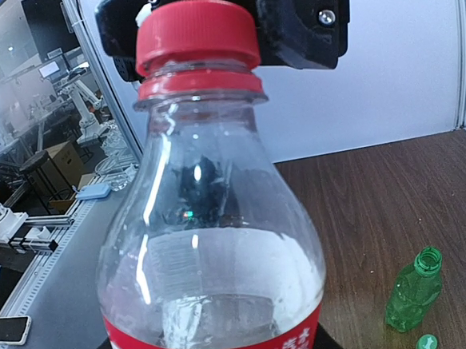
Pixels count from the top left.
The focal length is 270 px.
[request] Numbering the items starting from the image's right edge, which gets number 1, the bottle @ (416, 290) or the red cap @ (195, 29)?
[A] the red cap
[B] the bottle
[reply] [B]
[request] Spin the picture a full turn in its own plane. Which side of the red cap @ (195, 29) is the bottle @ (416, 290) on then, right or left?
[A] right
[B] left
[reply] [A]
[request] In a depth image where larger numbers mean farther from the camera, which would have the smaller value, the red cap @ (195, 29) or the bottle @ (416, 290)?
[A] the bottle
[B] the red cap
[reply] [B]
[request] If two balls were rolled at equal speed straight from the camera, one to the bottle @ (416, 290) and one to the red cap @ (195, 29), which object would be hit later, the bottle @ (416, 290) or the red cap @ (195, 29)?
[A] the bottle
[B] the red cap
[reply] [A]
